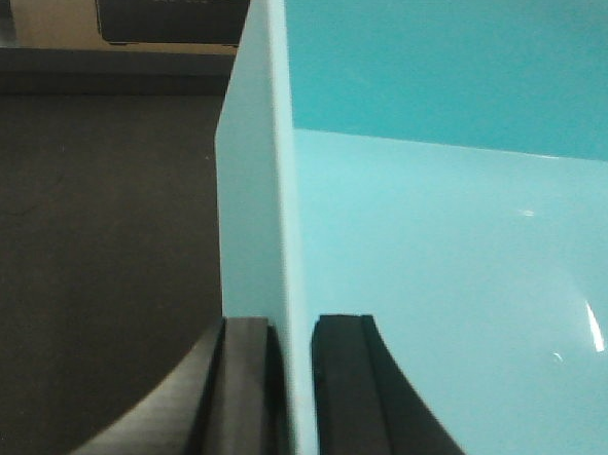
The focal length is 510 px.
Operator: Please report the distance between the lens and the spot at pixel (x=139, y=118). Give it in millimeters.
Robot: 797 mm
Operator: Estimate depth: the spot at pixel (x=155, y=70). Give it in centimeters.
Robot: 80.2 cm
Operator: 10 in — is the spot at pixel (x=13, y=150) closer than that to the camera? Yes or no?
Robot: No
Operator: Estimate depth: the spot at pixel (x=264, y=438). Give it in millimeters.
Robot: 81 mm
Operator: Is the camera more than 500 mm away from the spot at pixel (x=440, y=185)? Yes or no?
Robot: No
